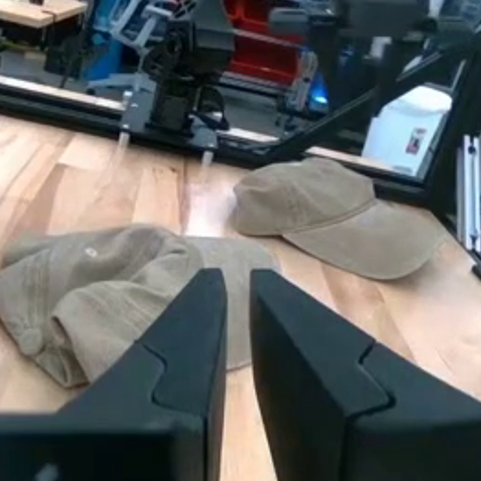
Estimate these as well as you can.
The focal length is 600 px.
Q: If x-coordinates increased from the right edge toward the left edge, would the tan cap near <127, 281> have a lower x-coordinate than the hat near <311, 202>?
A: no
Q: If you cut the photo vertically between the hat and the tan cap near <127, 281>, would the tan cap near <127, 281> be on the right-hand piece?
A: no
